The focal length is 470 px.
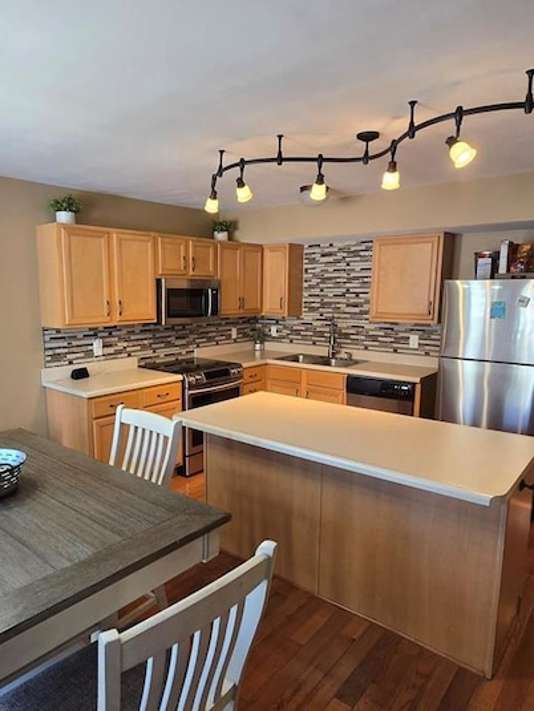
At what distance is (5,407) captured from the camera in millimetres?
3285

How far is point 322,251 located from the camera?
492cm

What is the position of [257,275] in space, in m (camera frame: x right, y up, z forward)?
(-0.14, 0.85, 5.00)

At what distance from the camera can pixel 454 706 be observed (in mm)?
1902

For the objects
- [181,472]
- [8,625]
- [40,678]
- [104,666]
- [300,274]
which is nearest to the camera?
[104,666]

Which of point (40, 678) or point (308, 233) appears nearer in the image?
point (40, 678)

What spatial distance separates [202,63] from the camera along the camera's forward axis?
63.4 inches

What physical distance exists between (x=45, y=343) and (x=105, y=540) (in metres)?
2.54

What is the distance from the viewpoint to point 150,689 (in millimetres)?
885

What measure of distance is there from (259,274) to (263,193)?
3.91 ft

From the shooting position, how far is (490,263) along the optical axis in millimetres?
3662

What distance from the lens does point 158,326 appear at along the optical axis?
14.3 feet

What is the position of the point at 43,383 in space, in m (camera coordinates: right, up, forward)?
(-1.76, -0.21, 3.51)

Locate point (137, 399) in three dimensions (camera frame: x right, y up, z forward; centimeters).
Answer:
(-101, -33, 351)

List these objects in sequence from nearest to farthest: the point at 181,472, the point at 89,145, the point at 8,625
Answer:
the point at 8,625
the point at 89,145
the point at 181,472

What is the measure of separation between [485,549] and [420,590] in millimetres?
366

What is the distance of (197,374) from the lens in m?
3.94

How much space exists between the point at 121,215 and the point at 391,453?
10.1 ft

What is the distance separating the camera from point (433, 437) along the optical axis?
7.45 feet

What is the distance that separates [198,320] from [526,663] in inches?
138

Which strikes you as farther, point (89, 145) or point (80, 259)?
point (80, 259)

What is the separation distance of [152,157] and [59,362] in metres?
1.80

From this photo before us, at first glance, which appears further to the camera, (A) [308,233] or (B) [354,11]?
(A) [308,233]
